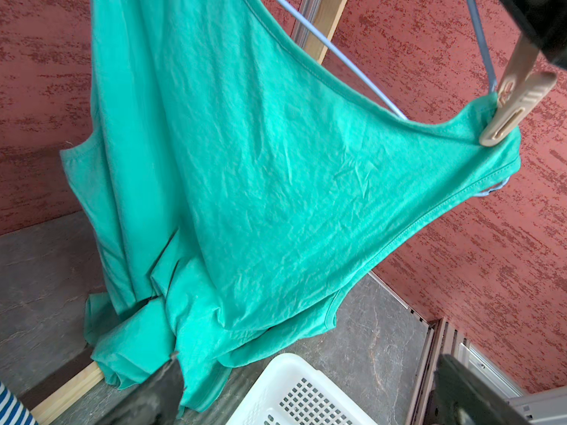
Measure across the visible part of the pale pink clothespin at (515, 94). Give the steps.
True size ≈ 2.8 cm
Opposite edges: (496, 86), (537, 105)
Apparent size = √((537 − 496)² + (105 − 86)²) = 45 px
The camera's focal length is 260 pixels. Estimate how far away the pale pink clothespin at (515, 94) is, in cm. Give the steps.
Distance from the camera = focal length × true size / apparent size = 260 × 2.8 / 45 = 16.2 cm
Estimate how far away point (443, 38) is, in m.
0.505
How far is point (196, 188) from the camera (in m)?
0.270
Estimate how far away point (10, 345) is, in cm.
33.3
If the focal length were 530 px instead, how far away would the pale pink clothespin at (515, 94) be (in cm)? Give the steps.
Distance from the camera = focal length × true size / apparent size = 530 × 2.8 / 45 = 33.0 cm
